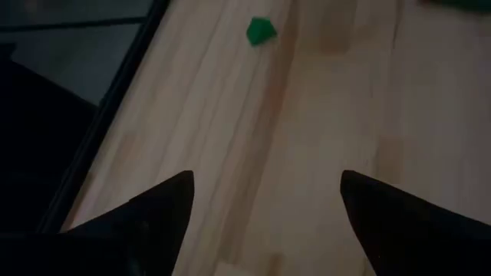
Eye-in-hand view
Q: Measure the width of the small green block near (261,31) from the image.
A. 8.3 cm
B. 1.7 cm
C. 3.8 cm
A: C.
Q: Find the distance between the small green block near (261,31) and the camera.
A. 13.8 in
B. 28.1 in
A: A.
